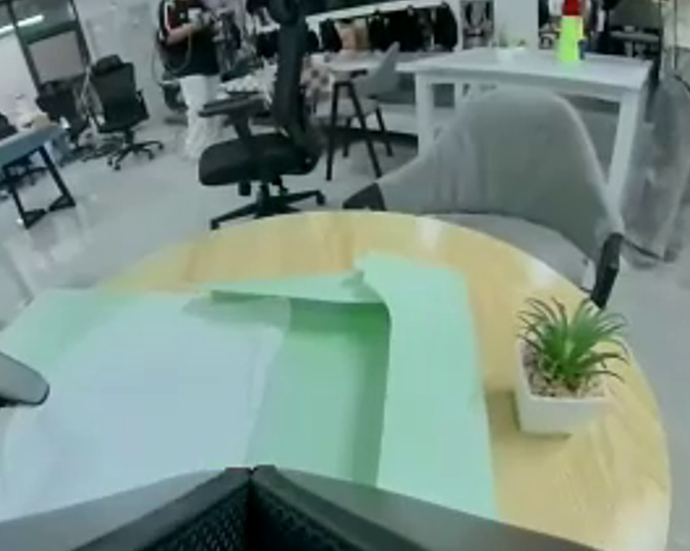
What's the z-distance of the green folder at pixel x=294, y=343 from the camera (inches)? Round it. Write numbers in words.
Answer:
thirteen inches
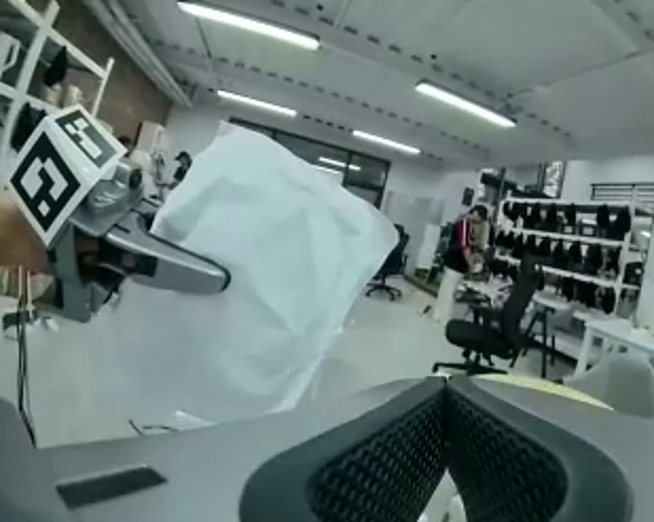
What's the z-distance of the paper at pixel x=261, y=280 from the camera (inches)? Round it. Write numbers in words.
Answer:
twelve inches
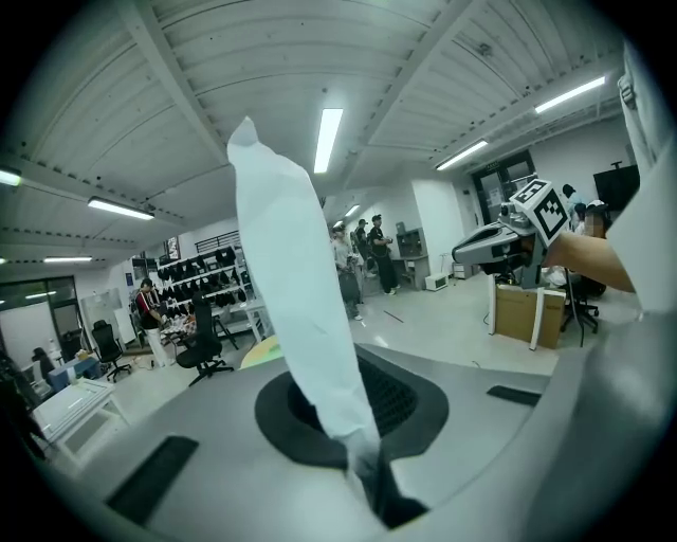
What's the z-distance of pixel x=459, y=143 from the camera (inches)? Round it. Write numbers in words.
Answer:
ninety-two inches
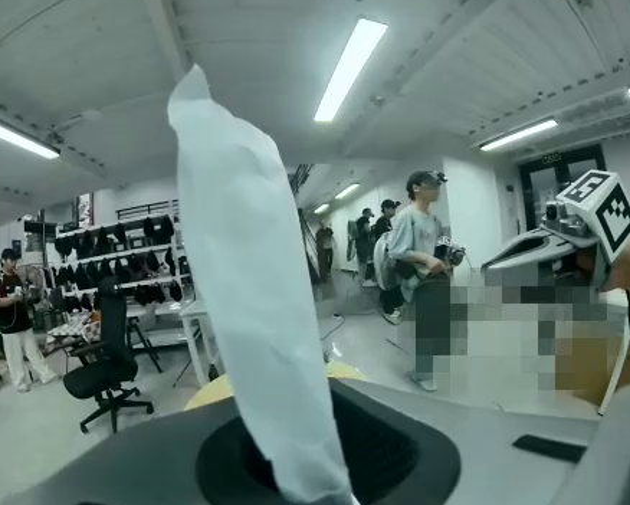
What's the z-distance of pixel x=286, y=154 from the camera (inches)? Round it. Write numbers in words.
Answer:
one hundred thirty-three inches
